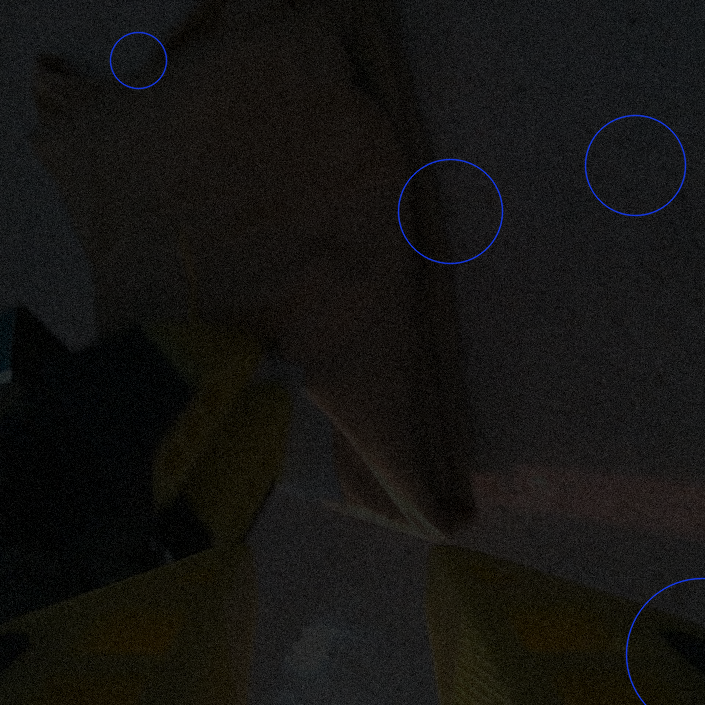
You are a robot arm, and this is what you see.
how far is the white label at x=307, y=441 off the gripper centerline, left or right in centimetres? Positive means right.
-1.2

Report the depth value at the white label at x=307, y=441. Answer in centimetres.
23.4

